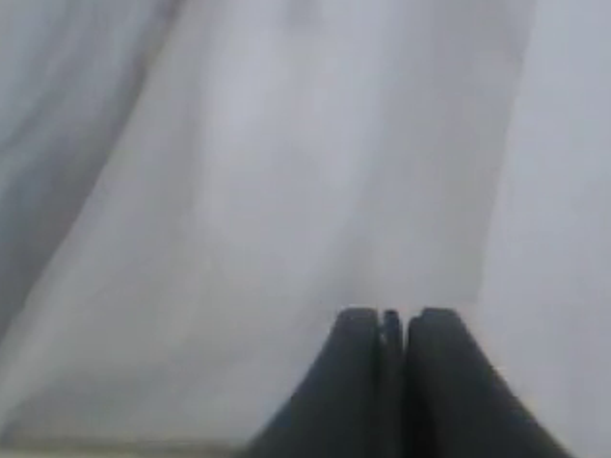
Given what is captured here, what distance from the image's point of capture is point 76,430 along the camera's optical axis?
692mm

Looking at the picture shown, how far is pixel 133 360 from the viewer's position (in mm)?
675

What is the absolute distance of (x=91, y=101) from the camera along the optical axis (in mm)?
642

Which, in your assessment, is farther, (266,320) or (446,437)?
(266,320)

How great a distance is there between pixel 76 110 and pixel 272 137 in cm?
13.0

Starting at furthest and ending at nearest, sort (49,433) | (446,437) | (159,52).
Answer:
1. (49,433)
2. (159,52)
3. (446,437)

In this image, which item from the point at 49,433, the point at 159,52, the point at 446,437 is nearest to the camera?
the point at 446,437

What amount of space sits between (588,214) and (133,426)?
348 mm

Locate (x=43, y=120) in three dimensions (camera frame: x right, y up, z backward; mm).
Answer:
(-170, 72, -645)

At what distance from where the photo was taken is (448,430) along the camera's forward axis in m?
0.086

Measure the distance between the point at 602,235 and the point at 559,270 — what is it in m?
0.038

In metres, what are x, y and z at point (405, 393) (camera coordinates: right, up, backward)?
(0.011, -0.017, -0.101)

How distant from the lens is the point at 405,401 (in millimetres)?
102

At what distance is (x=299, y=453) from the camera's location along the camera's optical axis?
82mm

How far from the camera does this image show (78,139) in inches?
25.61

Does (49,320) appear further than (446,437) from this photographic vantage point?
Yes

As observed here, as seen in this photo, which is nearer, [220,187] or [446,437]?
[446,437]

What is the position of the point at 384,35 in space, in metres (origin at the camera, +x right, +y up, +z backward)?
(0.051, 0.127, -0.612)

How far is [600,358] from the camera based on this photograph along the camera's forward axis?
66.0 centimetres

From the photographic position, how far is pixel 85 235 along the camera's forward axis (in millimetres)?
654

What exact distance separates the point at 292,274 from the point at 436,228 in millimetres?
103

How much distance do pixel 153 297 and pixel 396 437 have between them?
57.2 cm
